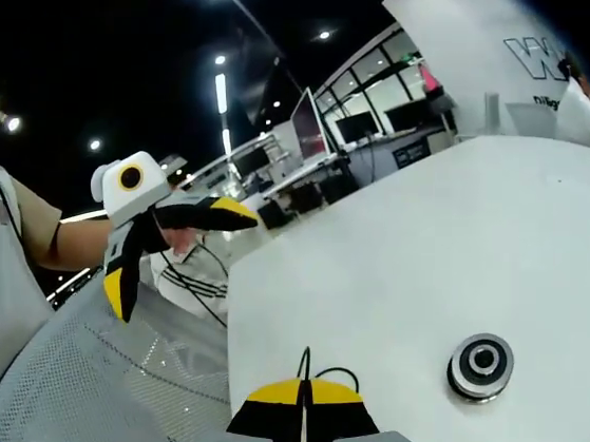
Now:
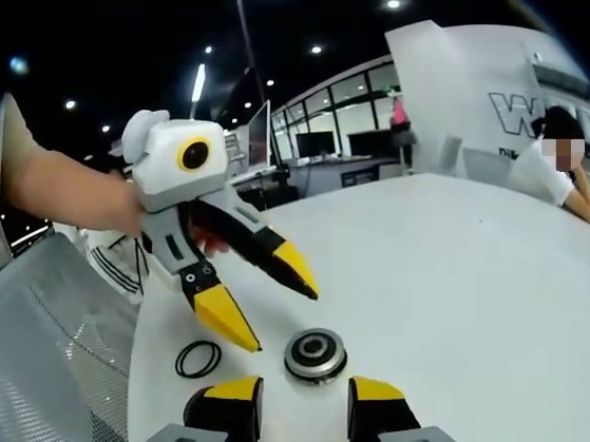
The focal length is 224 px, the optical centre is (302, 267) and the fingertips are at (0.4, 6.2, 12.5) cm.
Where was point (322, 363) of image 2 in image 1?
[492, 381]
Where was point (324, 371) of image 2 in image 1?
[493, 391]
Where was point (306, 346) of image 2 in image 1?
[477, 357]
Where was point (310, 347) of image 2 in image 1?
[481, 359]
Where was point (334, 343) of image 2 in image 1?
[505, 356]
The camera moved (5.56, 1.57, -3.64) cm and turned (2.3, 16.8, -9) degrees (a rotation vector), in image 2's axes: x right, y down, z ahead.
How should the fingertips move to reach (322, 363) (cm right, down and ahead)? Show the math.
Same point in image 1: (492, 381)
Lens distortion: too large to triangulate
Estimated depth: about 13.6 cm
Right of the camera: about 1.3 cm
Down from the camera: about 6.2 cm
From the fingertips = (right, down, depth) - fingertips = (1.3, 6.2, 13.6) - (0.4, 6.2, 12.5) = (0.9, 0.0, 1.1) cm
Between the fingers? maybe
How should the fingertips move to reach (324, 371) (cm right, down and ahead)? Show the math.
Same point in image 1: (493, 391)
Lens distortion: too large to triangulate
Estimated depth: about 13.3 cm
Right of the camera: about 1.4 cm
Down from the camera: about 6.7 cm
From the fingertips = (right, down, depth) - fingertips = (1.4, 6.7, 13.3) - (0.4, 6.2, 12.5) = (1.0, 0.5, 0.8) cm
Between the fingers? maybe
